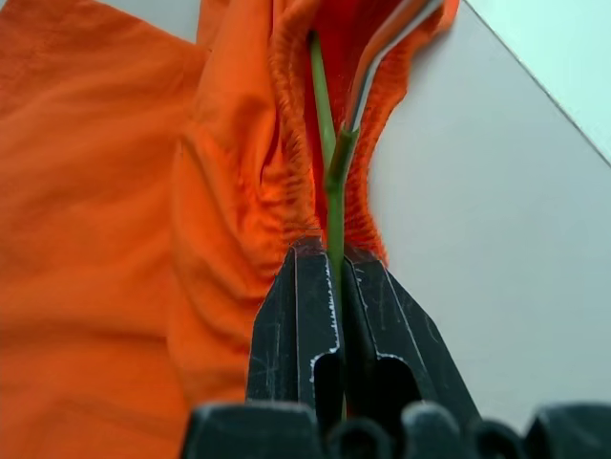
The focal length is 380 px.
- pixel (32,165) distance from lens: 17.3 centimetres
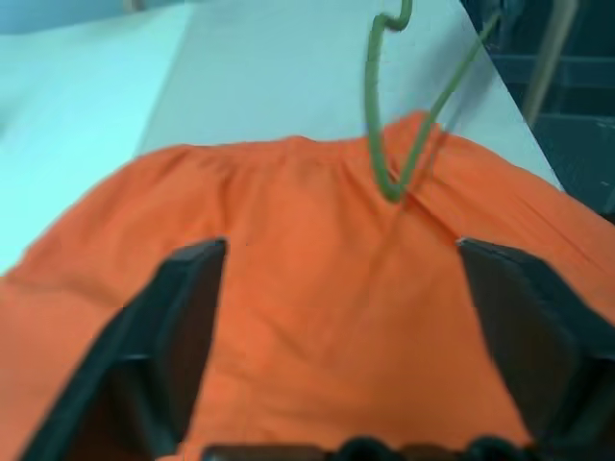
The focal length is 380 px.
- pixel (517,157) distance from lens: 30.7 centimetres
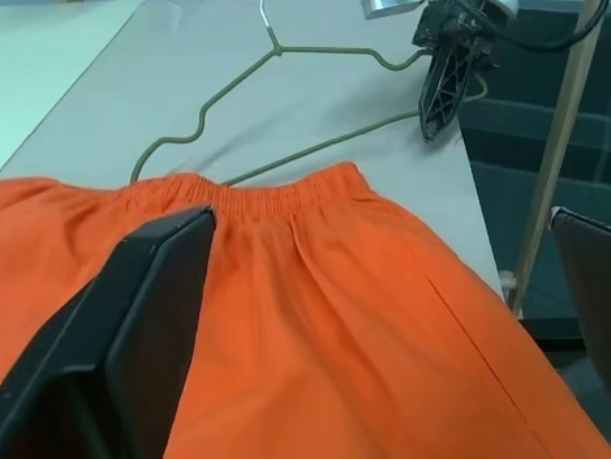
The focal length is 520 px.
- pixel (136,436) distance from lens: 7.0 centimetres
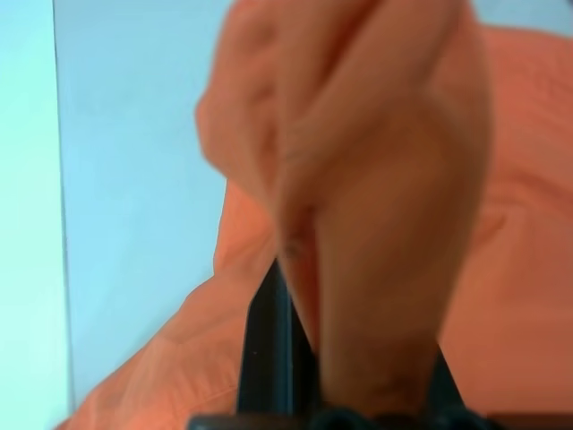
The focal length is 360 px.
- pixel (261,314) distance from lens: 6.9 centimetres
